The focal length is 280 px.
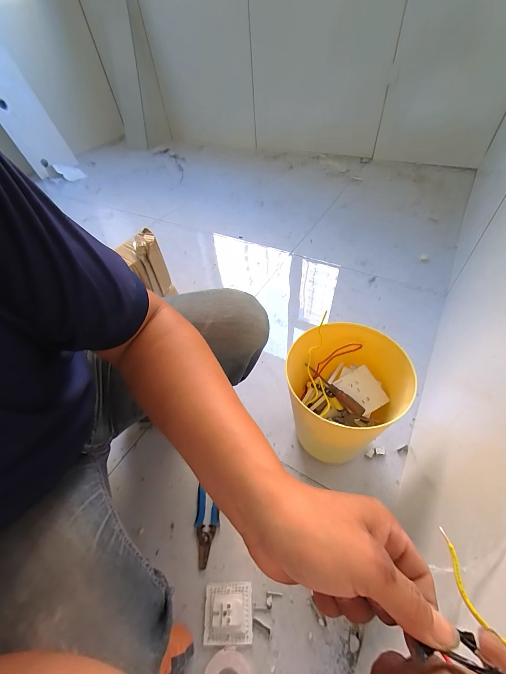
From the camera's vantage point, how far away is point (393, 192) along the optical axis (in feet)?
4.85

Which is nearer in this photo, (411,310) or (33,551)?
(33,551)

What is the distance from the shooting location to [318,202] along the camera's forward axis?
1508mm

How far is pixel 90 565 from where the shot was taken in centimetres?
29.2

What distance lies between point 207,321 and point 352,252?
1.00 metres

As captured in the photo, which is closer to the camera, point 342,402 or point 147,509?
point 342,402

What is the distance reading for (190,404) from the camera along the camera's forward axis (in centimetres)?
25.0

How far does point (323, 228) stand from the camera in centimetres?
141.4

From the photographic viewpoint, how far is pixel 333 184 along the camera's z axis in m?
1.63

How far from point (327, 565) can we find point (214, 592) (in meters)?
0.52

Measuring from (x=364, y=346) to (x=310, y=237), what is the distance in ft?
2.96

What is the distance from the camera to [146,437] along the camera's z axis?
2.436 feet

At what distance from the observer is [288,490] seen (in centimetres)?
19.7

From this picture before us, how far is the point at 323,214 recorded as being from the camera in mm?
1472

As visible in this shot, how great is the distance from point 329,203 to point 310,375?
1.25 m

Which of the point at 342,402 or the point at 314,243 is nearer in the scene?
the point at 342,402

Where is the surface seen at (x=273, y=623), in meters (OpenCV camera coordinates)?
(0.038, 0.518, 0.506)

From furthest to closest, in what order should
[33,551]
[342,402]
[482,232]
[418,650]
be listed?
1. [482,232]
2. [342,402]
3. [33,551]
4. [418,650]

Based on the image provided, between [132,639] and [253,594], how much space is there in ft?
1.23

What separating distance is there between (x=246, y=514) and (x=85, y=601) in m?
0.20

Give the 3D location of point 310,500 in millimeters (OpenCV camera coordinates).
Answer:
(39, 112, 192)

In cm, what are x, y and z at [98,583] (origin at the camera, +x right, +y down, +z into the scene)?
(-15.4, 24.6, 27.9)

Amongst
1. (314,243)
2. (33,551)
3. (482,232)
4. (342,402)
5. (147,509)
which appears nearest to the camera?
(33,551)
